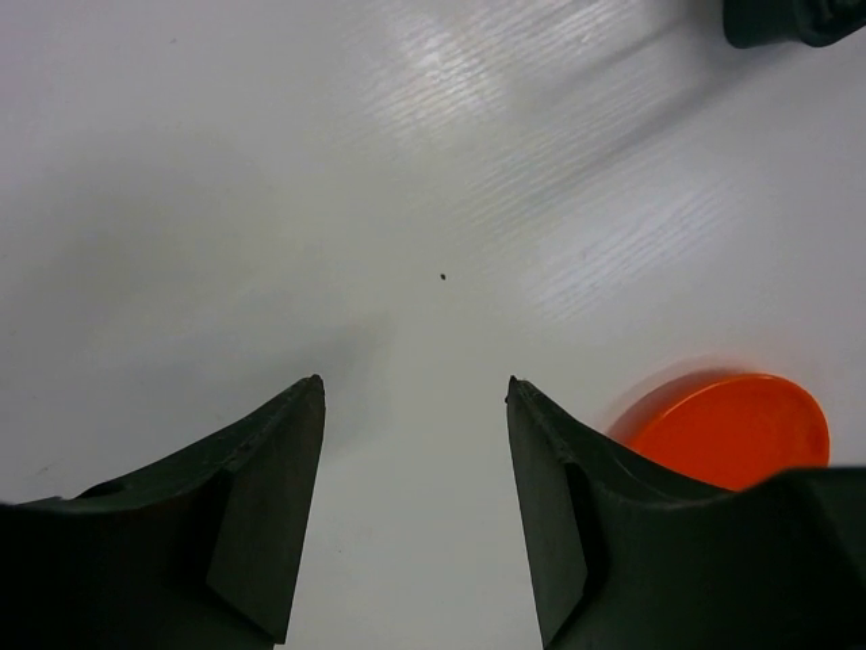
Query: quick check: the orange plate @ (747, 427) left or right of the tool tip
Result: right
